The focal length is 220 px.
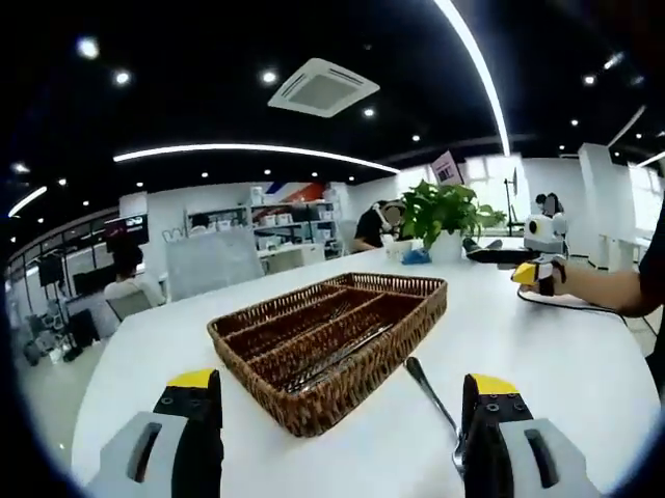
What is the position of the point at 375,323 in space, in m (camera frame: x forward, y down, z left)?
(0.316, 0.080, -0.046)

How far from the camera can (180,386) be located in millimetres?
68

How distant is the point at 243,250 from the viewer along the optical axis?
0.93 meters

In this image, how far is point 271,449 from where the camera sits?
127 mm

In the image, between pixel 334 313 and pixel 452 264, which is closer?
pixel 334 313

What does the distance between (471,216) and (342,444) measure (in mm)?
694

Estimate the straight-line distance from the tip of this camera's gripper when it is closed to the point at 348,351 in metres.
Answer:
0.14

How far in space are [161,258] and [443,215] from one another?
4.28 metres

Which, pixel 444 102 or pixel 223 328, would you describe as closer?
pixel 223 328

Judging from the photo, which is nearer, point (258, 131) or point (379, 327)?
point (379, 327)

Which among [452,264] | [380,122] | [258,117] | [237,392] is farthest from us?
[380,122]

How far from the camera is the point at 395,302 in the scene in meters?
0.32

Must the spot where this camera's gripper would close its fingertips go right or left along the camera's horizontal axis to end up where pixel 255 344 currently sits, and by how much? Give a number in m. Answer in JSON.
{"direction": "left", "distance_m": 0.113}

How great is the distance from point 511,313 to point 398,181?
4948 mm

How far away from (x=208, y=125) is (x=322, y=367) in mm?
3375

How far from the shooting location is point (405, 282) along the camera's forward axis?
40.0 centimetres

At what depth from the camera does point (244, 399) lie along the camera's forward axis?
0.19 m

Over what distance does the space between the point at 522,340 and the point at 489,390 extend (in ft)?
0.64

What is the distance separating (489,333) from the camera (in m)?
0.23

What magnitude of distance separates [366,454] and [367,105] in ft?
11.69

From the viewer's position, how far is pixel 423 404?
0.16 meters

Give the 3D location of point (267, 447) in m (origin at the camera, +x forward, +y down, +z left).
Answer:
(0.129, 0.149, 0.064)

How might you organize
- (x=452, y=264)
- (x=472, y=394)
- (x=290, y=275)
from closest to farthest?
(x=472, y=394), (x=452, y=264), (x=290, y=275)

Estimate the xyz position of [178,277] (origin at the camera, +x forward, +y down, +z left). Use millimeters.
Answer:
(731, 35, 702)

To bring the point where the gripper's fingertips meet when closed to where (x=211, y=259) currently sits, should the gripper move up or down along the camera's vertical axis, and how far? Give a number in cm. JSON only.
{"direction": "up", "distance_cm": 9.1}

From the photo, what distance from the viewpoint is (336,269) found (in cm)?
71.4

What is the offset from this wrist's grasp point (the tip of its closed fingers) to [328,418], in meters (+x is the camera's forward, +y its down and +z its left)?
(0.027, 0.073, 0.010)
